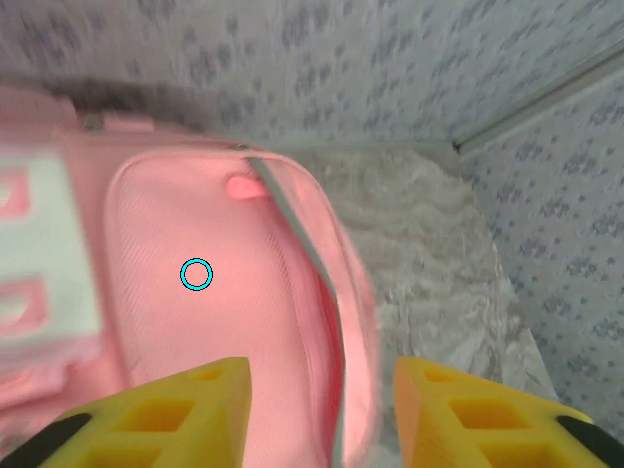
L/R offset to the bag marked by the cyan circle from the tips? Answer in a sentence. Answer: Taken left-right from the claw, the bag marked by the cyan circle is located 7.3 centimeters to the left.
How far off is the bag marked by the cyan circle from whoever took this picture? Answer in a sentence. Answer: The camera is separated from the bag marked by the cyan circle by 22.4 centimeters.
